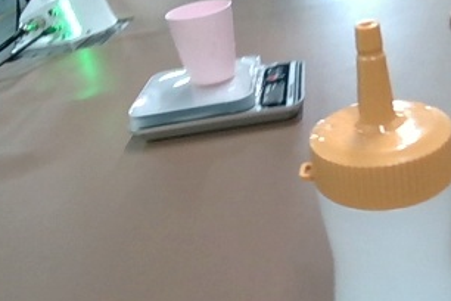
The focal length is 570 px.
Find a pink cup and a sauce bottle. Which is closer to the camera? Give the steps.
Pink cup: pixel (202, 40), depth ≈ 62.8 cm
Sauce bottle: pixel (389, 255), depth ≈ 21.2 cm
Compare the depths: 21.2 < 62.8
Closer: sauce bottle
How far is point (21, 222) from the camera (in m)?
0.55
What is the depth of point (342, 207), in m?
0.21
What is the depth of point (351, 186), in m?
0.20
